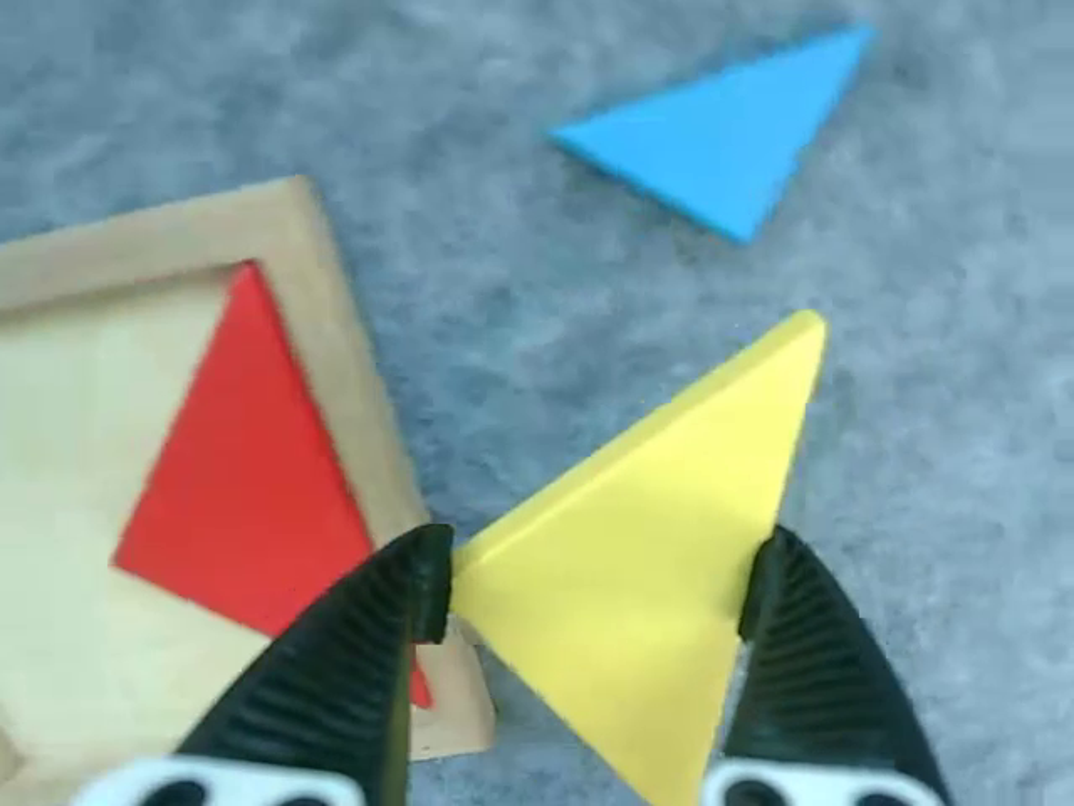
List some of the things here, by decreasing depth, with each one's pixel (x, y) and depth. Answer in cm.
red triangle: [247, 512], 13.6 cm
wooden tray: [104, 328], 12.8 cm
blue triangle: [722, 150], 11.0 cm

